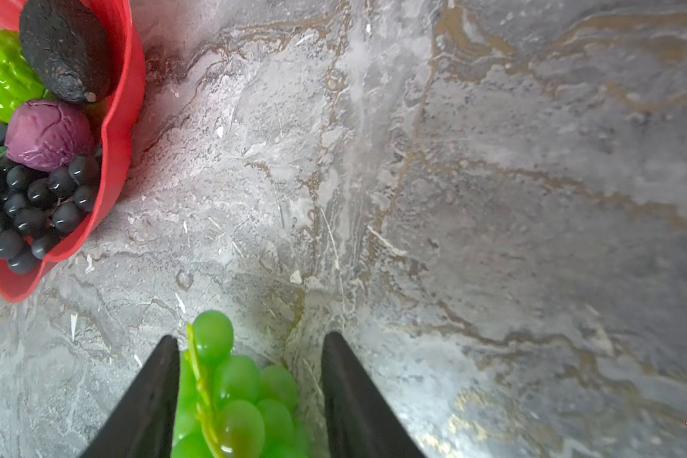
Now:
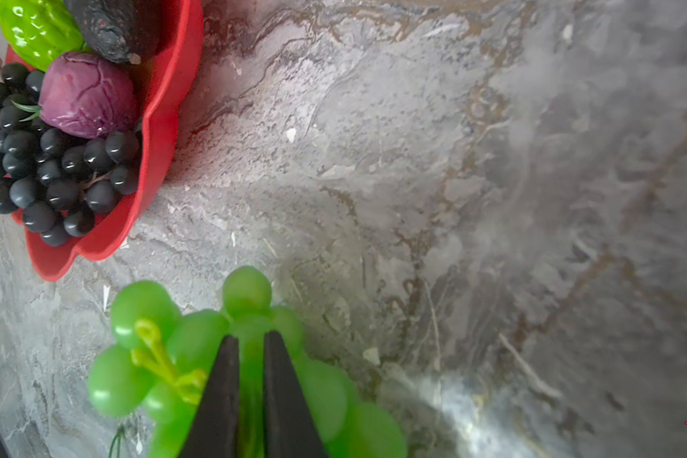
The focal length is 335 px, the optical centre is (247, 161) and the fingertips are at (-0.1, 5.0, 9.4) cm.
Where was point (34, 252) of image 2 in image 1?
[0, 282]
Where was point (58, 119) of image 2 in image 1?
[24, 154]
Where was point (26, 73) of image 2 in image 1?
out of view
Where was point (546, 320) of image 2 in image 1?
[390, 206]
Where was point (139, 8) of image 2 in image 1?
[92, 56]
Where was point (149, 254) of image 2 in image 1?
[114, 267]
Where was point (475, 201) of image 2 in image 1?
[340, 142]
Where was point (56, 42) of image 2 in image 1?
[19, 93]
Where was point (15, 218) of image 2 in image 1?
out of view
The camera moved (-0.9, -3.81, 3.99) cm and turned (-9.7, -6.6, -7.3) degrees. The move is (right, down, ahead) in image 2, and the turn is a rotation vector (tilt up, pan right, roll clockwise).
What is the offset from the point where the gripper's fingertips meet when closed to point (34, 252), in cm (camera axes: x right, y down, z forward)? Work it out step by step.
In image 1: (0, 282)
Lens distortion: small
With the camera's turn undone = (0, 282) rotated by (9.7, 6.6, 7.3) degrees = (54, 189)
Parallax in y = 189 − 252 = -63 px
Pixels from centre = 189 − 161 = 28 px
Depth = (focal length × move down − pixels from centre × move ahead) / parallax = (335 × (-3.81) − 28 × 3.99) / (-63) = (-1276.35 − 111.72) / (-63) = -1388.07 / (-63) = 22.0 cm
Right of the camera ≈ -13.9 cm
Down from the camera ≈ 5.6 cm
From the fingertips = (right, down, depth) − fingertips = (-13.9, 5.6, 22.0) − (-0.1, 5.0, 9.4) = (-13.8, 0.6, 12.6) cm
Would closing now pinch that exact spot? no
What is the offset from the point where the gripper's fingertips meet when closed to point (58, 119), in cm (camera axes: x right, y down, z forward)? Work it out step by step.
In image 1: (24, 154)
Lens distortion: small
With the camera's turn undone = (24, 154) rotated by (9.7, 6.6, 7.3) degrees = (77, 74)
Parallax in y = 74 − 119 = -45 px
Pixels from centre = 74 − 161 = -87 px
Depth = (focal length × move down − pixels from centre × move ahead) / parallax = (335 × (-3.81) − (-87) × 3.99) / (-45) = (-1276.35 − (-347.13)) / (-45) = -929.22 / (-45) = 20.6 cm
Right of the camera = (x − centre x) × depth / focal length = (58 − 247) × 20.6 / 335 = -11.6 cm
Down from the camera = (y − centre y) × depth / focal length = (119 − 161) × 20.6 / 335 = -2.6 cm
From the fingertips = (right, down, depth) − fingertips = (-11.6, -2.6, 20.6) − (-0.1, 5.0, 9.4) = (-11.5, -7.6, 11.2) cm
Would closing now pinch that exact spot? no
